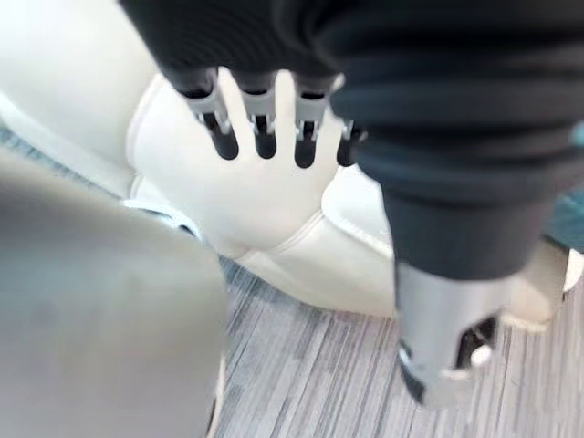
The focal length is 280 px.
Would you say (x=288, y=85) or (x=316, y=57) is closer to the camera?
(x=316, y=57)

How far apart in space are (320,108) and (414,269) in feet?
0.382

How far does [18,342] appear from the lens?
85 mm

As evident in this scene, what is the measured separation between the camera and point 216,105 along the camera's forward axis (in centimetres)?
11.6

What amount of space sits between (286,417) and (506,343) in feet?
2.718

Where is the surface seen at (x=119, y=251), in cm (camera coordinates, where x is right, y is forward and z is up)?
(-7.7, 11.8, -1.0)

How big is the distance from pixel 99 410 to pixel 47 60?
26.3 cm

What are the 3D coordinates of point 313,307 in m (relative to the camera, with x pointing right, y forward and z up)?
(0.036, 0.690, -0.200)

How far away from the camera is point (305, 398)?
25.18 inches

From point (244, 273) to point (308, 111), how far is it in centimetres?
52.9

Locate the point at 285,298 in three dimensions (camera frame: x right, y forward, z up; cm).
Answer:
(-3.4, 66.6, -17.3)

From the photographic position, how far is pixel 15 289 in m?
0.086

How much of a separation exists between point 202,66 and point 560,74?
7.8 centimetres

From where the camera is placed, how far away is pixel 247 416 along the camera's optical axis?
1.906 feet

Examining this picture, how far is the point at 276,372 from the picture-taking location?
24.59 inches

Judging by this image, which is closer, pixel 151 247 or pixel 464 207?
pixel 464 207

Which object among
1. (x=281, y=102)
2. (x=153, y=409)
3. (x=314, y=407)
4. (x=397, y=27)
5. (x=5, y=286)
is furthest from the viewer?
(x=314, y=407)

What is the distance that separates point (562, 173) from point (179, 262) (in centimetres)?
14.4

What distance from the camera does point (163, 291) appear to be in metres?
0.129

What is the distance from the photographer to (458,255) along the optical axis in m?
0.060

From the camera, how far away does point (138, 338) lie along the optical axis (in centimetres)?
11.9

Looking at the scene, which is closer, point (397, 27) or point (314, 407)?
point (397, 27)

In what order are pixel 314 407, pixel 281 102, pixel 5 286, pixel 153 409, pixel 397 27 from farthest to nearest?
pixel 314 407, pixel 281 102, pixel 153 409, pixel 5 286, pixel 397 27
